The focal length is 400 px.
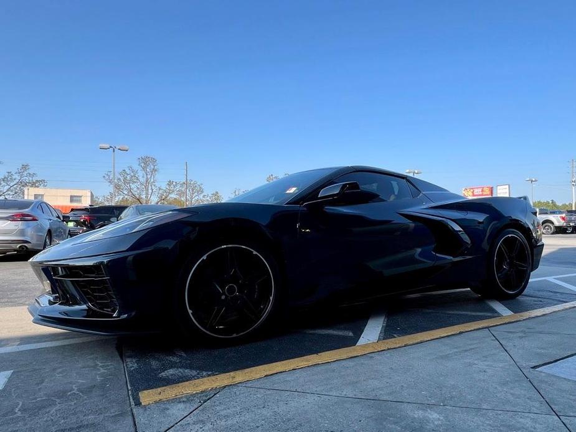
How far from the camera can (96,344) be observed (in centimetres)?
275

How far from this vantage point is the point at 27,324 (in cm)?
329

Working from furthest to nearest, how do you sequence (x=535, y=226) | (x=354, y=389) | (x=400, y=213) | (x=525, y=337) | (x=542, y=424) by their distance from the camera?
(x=535, y=226) > (x=400, y=213) > (x=525, y=337) > (x=354, y=389) > (x=542, y=424)

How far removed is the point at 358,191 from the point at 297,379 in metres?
1.60

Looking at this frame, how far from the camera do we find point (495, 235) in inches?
157

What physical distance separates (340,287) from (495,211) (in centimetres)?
210

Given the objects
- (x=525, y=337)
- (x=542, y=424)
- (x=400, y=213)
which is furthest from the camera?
(x=400, y=213)

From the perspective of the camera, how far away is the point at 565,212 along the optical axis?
2652 centimetres

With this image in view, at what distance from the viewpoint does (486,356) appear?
8.02ft

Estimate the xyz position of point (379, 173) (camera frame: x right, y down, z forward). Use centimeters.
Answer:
(84, -39, 365)

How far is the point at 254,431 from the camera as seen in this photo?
5.25 feet

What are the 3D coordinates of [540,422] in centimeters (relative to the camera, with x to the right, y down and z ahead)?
(106, 86, 167)

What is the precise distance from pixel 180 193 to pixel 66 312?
37359mm

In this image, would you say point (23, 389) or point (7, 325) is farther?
point (7, 325)

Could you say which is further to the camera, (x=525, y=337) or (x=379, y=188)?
(x=379, y=188)

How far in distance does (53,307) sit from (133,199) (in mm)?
36176

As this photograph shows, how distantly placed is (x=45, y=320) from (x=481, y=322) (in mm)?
3192

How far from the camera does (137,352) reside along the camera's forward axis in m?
2.57

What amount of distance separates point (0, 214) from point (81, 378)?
7.20 metres

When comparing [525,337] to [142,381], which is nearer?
[142,381]

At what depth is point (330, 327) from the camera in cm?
312

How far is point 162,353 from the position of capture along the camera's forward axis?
2531 millimetres

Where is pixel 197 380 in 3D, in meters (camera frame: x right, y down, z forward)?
(-0.48, 0.86, 2.09)
